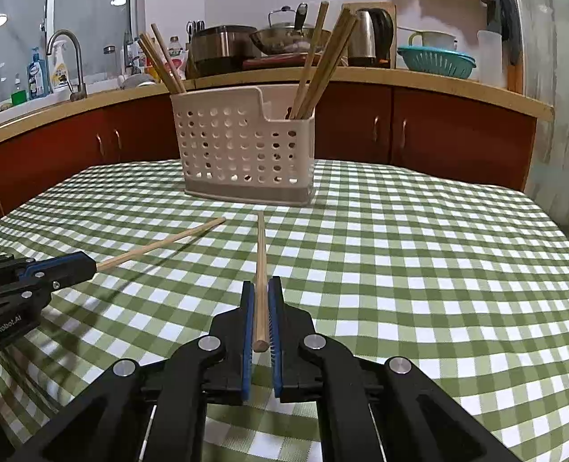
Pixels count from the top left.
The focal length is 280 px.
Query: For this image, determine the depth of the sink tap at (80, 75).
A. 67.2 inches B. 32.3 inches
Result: B. 32.3 inches
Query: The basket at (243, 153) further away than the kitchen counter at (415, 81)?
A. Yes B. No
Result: B. No
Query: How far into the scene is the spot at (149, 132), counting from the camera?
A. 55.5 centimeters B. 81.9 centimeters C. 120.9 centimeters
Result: B. 81.9 centimeters
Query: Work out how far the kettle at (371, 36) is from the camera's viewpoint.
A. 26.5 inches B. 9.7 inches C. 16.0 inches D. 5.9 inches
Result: A. 26.5 inches
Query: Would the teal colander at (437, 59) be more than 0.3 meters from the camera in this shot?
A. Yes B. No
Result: A. Yes
